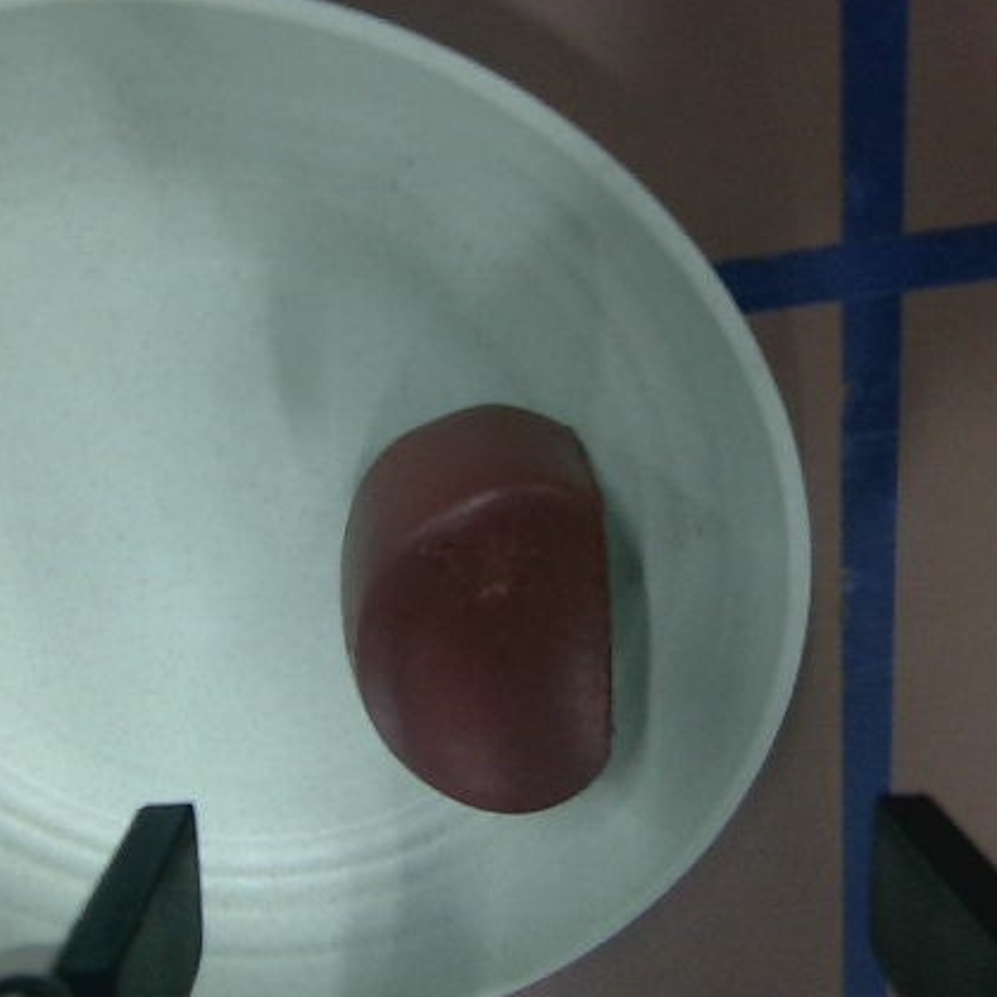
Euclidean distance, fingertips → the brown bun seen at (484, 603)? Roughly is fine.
~0.03 m.
